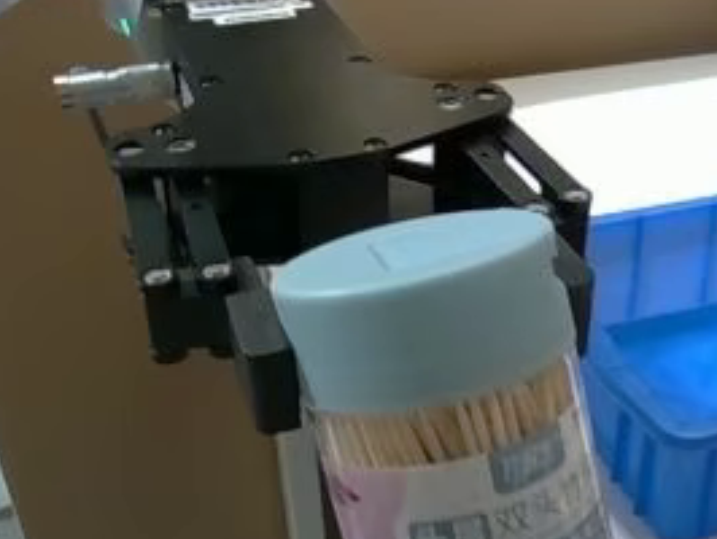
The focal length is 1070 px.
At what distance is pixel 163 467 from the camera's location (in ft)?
3.190

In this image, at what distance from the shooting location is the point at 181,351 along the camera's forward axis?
0.198 metres

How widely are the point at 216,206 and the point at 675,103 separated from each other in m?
0.698

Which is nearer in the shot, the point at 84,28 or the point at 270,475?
the point at 84,28

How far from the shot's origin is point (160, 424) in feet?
3.102

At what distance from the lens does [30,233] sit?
32.36 inches

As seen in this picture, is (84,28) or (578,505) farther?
(84,28)

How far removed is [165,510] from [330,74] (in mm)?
816

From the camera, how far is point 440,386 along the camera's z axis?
0.160 m

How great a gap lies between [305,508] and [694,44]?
1.837 ft

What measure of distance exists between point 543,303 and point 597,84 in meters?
0.756

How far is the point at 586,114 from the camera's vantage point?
830 millimetres

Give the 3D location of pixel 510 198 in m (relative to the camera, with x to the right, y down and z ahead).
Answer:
(0.031, -0.015, 0.215)

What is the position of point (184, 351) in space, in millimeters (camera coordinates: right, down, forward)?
(-31, 15, 198)

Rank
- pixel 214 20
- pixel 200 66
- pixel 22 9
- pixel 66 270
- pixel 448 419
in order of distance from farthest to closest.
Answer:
pixel 66 270, pixel 22 9, pixel 214 20, pixel 200 66, pixel 448 419

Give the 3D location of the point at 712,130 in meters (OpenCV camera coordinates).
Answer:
(0.274, -0.108, 0.796)

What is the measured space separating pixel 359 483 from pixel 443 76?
2.486ft

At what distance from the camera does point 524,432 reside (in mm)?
164

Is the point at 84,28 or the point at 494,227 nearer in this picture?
the point at 494,227

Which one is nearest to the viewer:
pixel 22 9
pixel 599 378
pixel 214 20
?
pixel 214 20

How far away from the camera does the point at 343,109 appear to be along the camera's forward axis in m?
0.234

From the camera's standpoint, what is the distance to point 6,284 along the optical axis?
0.839 metres

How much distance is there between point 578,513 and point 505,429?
2.3 centimetres
